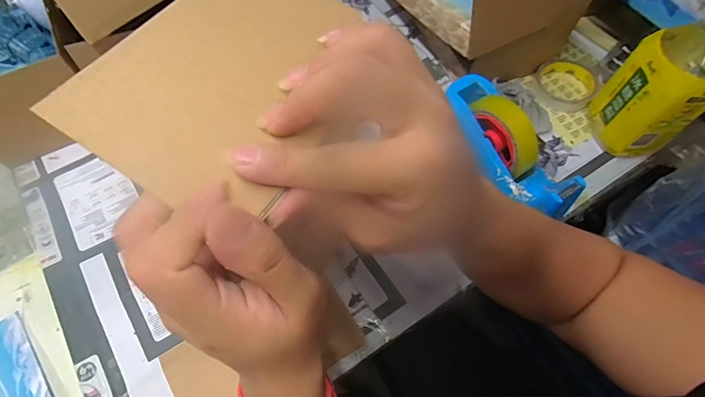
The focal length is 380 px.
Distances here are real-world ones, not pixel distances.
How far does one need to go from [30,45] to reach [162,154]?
0.562 metres

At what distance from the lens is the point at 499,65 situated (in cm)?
62.1

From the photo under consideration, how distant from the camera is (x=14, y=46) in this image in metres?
0.534

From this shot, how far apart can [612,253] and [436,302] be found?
0.193m

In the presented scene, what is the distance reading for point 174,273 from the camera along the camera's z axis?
132mm

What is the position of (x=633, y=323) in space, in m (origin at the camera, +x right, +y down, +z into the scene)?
(0.193, 0.087, 0.274)

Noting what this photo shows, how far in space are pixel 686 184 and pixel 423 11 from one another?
406 mm

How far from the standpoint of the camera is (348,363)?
423mm

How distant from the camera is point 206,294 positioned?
0.141 m

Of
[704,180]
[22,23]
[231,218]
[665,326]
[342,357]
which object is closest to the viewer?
[231,218]

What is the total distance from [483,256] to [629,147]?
0.438m

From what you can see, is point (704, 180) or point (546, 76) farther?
point (546, 76)

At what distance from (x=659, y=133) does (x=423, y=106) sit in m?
0.482

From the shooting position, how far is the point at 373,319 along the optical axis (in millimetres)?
446

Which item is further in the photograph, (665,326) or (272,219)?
(665,326)

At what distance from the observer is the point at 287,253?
160mm

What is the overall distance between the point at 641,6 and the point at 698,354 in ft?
1.572

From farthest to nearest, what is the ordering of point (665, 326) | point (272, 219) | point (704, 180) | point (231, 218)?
point (704, 180) > point (665, 326) > point (272, 219) > point (231, 218)

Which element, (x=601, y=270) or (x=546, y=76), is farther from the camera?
(x=546, y=76)

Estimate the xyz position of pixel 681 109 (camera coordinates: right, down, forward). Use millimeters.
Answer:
(379, -102, 467)

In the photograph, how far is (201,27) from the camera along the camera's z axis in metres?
0.211

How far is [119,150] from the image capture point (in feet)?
0.563

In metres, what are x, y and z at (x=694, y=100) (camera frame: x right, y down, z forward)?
(0.383, -0.109, 0.455)
